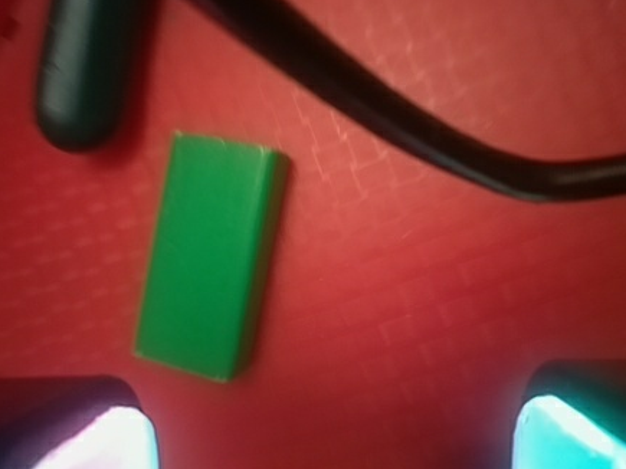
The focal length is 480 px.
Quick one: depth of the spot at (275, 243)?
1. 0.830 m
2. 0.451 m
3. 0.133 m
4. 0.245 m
3
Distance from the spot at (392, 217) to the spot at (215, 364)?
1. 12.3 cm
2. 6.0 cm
2
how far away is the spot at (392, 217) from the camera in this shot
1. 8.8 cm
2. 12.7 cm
2
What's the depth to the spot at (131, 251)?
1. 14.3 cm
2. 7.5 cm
1
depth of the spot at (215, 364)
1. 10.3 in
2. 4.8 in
2
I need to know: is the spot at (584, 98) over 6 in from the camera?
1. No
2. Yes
1
